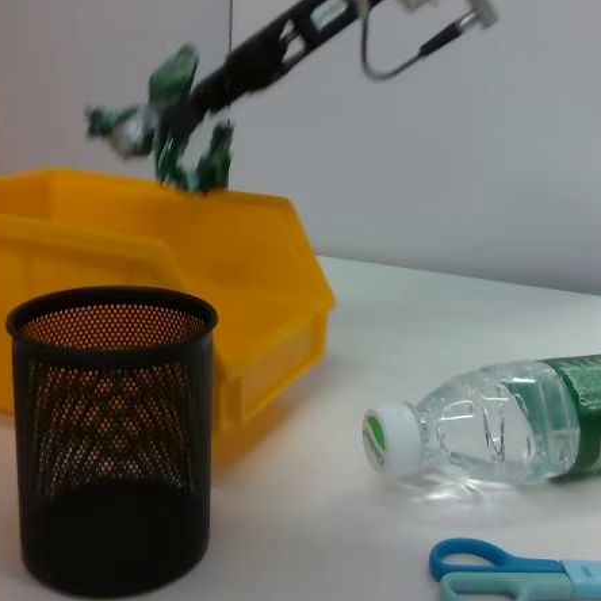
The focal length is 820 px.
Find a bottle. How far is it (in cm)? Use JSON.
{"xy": [531, 421], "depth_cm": 39.1}
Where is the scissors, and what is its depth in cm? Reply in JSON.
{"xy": [531, 580], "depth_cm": 32.9}
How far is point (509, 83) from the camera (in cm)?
75.6
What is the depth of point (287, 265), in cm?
49.8
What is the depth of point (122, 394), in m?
0.297
